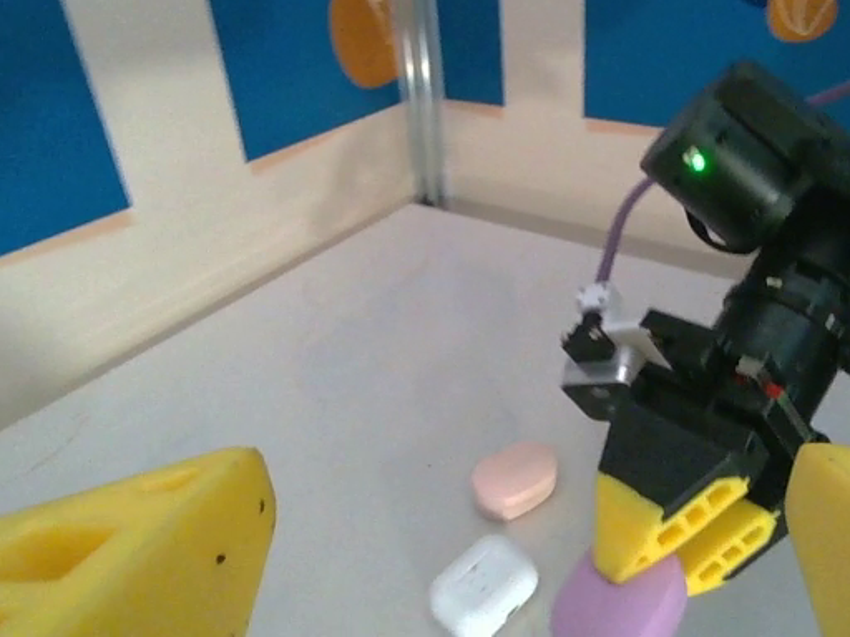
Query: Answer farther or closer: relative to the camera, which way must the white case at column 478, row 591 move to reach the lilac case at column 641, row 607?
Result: closer
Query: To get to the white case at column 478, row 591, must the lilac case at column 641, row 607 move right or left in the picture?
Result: left
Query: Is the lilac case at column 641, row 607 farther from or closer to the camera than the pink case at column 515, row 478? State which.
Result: closer
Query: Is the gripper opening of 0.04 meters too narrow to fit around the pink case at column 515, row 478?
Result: Yes
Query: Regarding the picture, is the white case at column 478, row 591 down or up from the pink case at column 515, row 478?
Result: down
